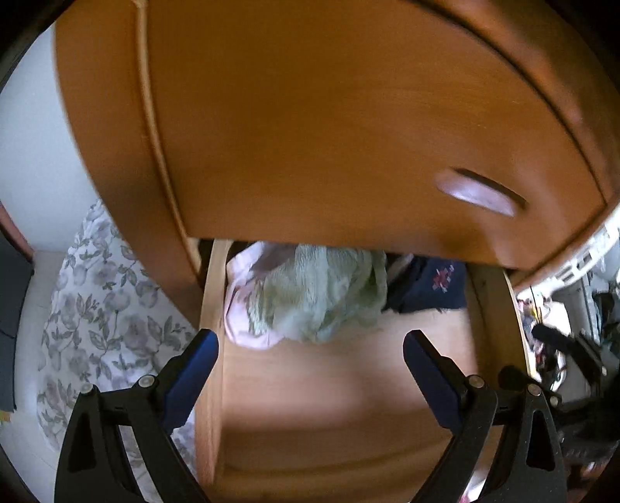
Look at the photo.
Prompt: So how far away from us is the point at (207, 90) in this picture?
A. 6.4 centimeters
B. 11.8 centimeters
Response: A.

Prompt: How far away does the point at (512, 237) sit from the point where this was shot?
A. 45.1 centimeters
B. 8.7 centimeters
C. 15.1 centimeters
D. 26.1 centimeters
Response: C.

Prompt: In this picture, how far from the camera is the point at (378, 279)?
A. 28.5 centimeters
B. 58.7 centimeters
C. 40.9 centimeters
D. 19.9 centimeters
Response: D.

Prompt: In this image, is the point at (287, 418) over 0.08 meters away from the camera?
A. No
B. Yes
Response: B.

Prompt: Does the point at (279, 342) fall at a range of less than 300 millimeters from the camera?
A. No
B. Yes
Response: B.

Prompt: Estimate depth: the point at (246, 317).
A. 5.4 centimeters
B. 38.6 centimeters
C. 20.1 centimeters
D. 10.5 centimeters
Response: C.

